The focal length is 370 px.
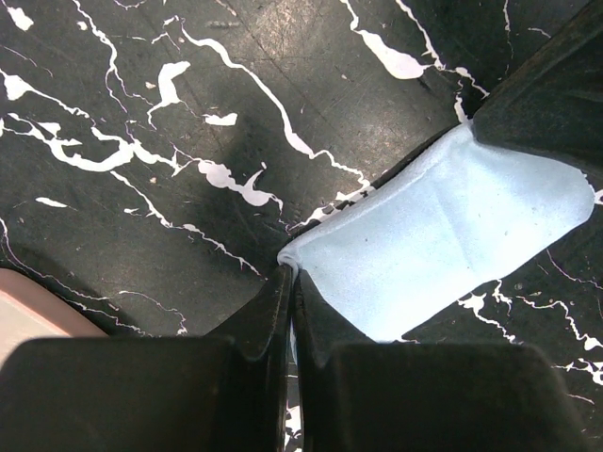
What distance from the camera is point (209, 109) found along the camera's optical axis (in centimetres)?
12.9

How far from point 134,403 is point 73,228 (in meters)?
0.128

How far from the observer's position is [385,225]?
146 millimetres

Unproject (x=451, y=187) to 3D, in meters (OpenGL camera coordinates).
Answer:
(0.061, 0.016, -0.142)

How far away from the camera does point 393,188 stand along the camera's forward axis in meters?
0.142

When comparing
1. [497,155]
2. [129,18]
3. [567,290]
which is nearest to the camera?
[129,18]

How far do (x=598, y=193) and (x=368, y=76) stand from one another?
11.1cm

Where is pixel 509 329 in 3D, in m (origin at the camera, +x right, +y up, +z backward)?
(0.100, -0.047, -0.171)

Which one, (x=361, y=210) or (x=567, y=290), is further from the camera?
(x=567, y=290)

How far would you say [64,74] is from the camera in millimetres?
121

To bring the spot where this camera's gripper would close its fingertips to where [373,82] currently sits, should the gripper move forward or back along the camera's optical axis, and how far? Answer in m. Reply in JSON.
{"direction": "back", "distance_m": 0.018}

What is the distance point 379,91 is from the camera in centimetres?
13.2

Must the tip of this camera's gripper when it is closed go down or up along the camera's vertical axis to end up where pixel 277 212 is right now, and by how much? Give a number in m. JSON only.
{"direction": "up", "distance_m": 0.025}

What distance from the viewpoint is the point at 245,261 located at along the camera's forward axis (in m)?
0.148

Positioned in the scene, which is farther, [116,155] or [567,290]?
[567,290]

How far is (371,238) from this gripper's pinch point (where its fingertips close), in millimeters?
36

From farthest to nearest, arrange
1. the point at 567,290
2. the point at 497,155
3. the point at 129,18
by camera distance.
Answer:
the point at 567,290 > the point at 497,155 > the point at 129,18

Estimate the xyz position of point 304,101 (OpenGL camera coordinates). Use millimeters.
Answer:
(4, 45, -131)

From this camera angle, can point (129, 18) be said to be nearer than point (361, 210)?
Yes

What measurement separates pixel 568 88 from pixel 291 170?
86mm

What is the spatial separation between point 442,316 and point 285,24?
13.5 centimetres

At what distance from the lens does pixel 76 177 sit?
0.131 metres

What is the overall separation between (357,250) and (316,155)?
1.63 inches

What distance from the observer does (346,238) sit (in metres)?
0.147

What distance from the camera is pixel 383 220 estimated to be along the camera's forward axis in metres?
0.145

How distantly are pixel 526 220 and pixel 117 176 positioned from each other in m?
0.158

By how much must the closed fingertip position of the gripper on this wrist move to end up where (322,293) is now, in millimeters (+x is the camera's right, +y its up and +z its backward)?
(13, -8, -5)
